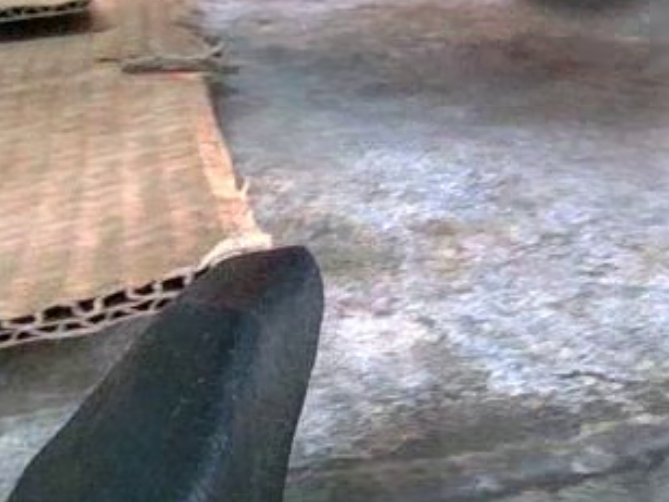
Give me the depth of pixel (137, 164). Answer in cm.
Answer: 19.3 centimetres.
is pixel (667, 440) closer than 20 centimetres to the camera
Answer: Yes.
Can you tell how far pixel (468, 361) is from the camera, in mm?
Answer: 133 millimetres.
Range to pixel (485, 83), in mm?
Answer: 253 millimetres.
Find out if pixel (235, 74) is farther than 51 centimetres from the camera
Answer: No.
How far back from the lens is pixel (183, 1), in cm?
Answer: 33.7 centimetres.
